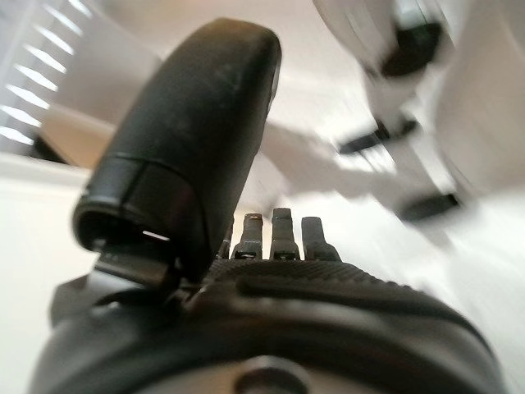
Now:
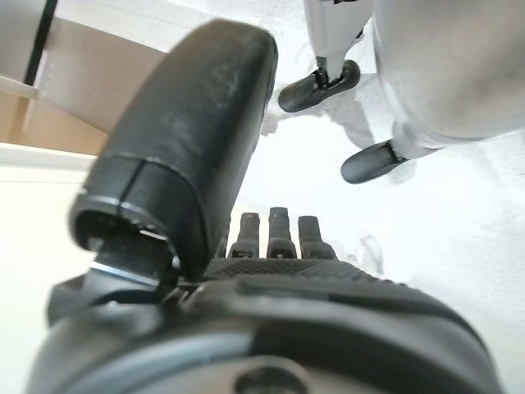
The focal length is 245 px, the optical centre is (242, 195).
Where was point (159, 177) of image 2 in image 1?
on the gripper
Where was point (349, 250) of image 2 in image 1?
hidden
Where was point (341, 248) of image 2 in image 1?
hidden
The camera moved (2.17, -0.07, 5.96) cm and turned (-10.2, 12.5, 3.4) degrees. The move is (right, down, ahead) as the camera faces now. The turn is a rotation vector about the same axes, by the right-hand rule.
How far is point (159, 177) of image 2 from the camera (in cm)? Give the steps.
Same point in image 1: it moves with the camera, so can't triangulate
Depth ~ 5.6 cm
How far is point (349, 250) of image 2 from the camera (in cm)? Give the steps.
Same point in image 1: hidden, so can't triangulate
Depth ~ 63.9 cm
